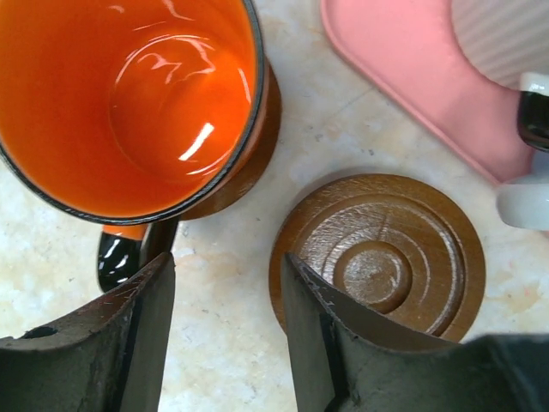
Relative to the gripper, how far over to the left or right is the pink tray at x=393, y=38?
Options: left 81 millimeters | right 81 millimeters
right 81 millimeters

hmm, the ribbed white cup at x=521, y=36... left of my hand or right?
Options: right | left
right

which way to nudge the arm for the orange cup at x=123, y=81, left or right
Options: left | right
left

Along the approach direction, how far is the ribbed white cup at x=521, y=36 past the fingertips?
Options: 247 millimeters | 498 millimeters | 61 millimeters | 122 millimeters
61 millimeters

